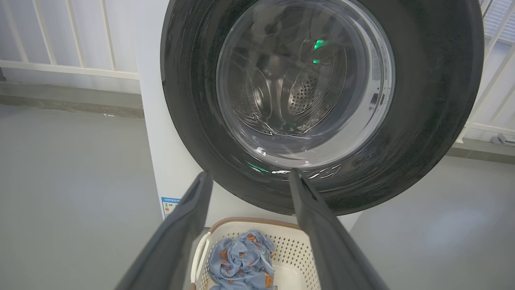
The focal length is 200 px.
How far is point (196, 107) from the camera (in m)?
0.370
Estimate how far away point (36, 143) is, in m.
0.832
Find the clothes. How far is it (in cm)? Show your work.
Location: (241, 262)
Edges: (209, 259), (271, 259)
Apparent size = 271 − 209 = 62 px
True size ≈ 13.9 cm
Distance = focal length × true size ÷ apparent size = 200 × 13.9 ÷ 62 = 44.8 cm
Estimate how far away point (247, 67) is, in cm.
38.2
